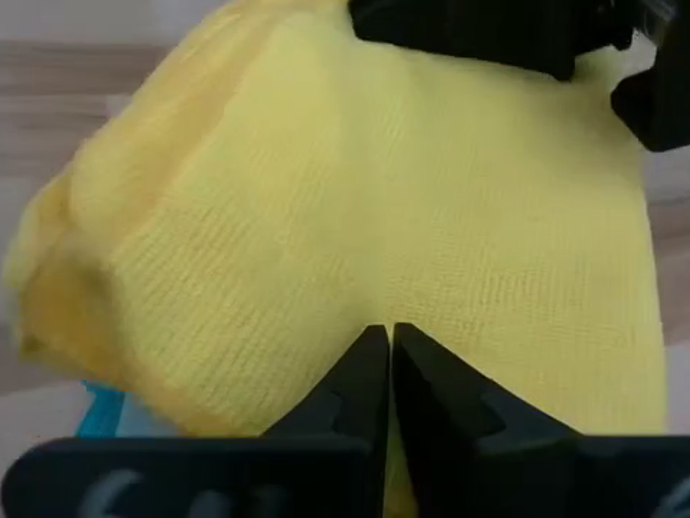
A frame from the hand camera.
In this image, which is closer: point column 331, row 324 or point column 109, row 84?
point column 331, row 324
In this image, which is closer: point column 339, row 61 or point column 466, row 305?
point column 466, row 305
In this image, which is closer: point column 163, row 245 or point column 282, row 91?
point column 163, row 245
What is the distance between the camera and point column 680, row 485? (Unit: millimeters) Just the number.
35
Quick check: how far is point column 680, row 485 from point column 282, row 91? (Unit: millimeters) Just the number.
126
